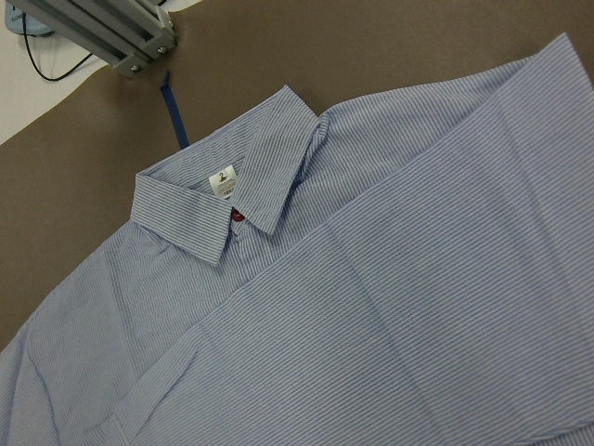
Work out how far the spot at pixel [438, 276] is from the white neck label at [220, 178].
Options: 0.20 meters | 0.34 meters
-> 0.20 meters
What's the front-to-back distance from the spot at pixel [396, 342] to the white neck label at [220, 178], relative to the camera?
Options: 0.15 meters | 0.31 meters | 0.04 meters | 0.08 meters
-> 0.08 meters
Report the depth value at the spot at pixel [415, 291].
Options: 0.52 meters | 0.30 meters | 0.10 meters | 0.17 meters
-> 0.30 meters
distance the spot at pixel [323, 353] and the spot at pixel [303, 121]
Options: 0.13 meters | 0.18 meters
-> 0.18 meters
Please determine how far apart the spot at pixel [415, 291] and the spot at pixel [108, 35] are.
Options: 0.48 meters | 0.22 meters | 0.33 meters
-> 0.33 meters
